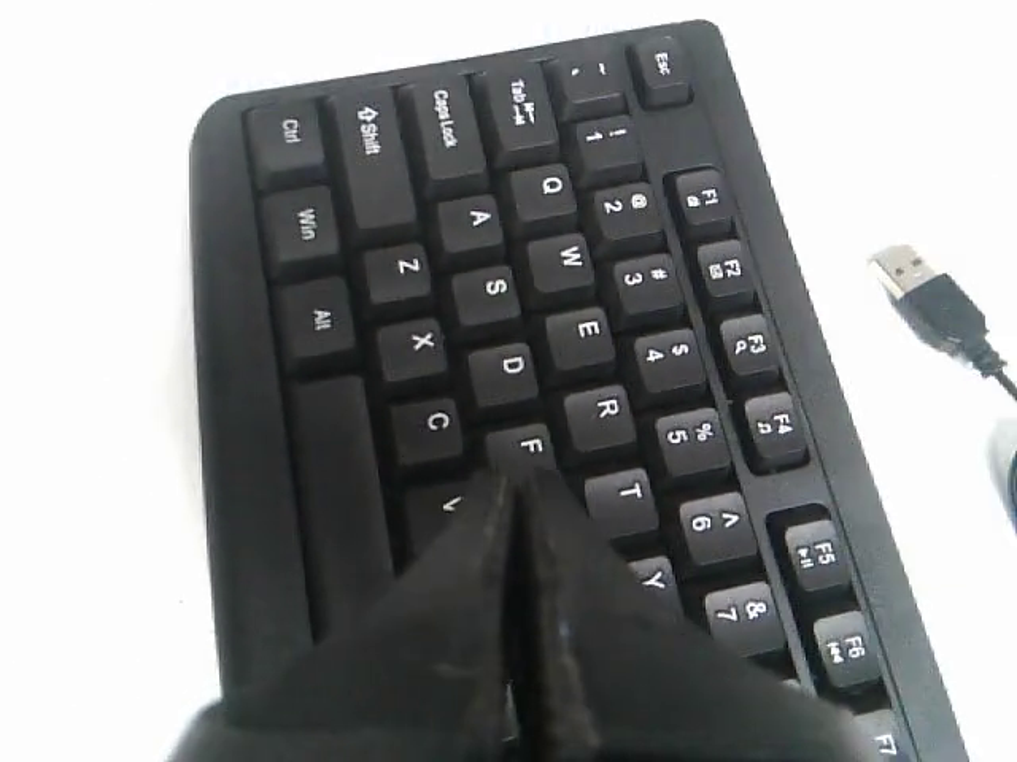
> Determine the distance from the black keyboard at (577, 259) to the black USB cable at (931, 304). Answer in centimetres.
9.7 centimetres
